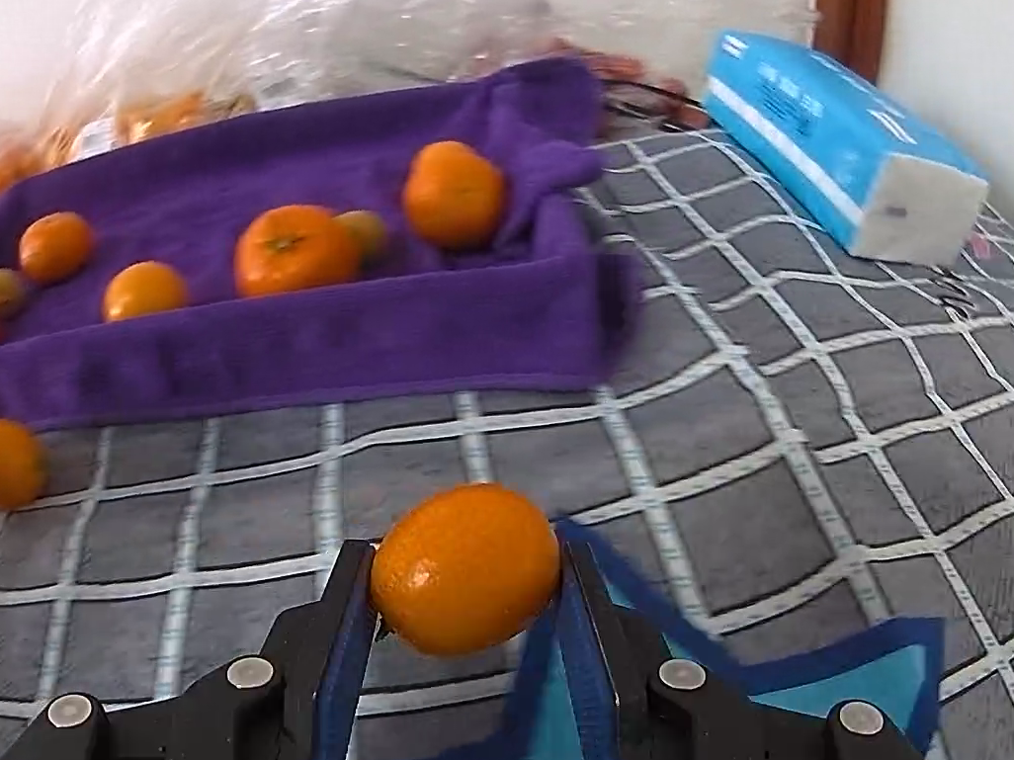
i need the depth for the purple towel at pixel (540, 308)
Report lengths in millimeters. 172 millimeters.
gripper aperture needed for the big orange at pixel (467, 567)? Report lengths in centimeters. 3.4 centimeters.
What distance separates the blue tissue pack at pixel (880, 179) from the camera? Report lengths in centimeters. 19.0 centimeters.
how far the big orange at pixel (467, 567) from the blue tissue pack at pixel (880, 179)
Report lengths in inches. 8.8 inches.
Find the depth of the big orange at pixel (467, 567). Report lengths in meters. 0.097 meters.
